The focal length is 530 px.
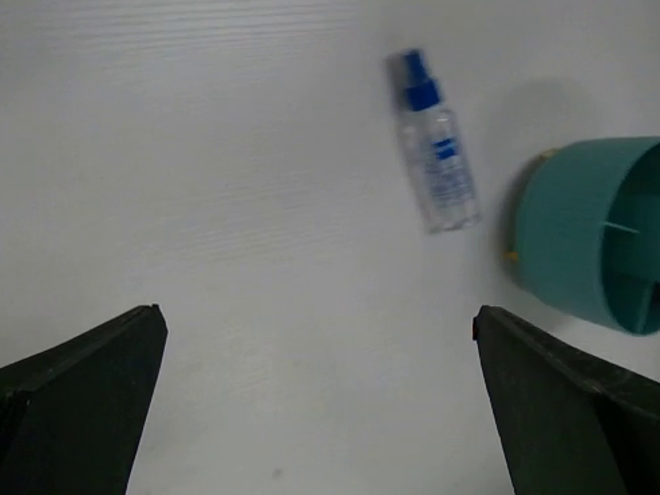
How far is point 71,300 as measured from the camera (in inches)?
11.45

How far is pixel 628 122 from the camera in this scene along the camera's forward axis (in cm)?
47.7

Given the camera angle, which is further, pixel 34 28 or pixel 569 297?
pixel 569 297

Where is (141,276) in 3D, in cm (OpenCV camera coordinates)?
(-11.0, 1.7, 30.6)

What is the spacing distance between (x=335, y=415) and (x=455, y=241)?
0.531 feet

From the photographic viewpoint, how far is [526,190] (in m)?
0.402

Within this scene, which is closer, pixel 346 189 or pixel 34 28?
pixel 34 28

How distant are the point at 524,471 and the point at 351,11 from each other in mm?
302

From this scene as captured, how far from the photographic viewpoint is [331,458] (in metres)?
0.390

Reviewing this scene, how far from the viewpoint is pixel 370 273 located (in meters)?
0.378

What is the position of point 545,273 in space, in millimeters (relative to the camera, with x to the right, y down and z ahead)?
(164, 20, 393)

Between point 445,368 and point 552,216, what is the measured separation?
0.148m

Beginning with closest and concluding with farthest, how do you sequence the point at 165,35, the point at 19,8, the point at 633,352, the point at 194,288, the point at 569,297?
the point at 19,8 < the point at 165,35 < the point at 194,288 < the point at 569,297 < the point at 633,352

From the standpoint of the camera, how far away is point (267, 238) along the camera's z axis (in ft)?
1.106

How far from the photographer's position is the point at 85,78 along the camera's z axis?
276mm

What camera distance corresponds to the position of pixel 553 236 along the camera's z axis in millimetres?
370

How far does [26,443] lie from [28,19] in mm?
248

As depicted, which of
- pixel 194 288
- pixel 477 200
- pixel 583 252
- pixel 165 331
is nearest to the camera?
pixel 165 331

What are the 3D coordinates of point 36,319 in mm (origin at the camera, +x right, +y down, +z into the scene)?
(-159, 39, 284)

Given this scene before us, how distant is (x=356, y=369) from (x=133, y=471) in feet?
0.536

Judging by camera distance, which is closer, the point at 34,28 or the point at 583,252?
the point at 34,28

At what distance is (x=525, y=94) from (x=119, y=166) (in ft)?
1.012

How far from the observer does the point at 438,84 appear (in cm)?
37.6
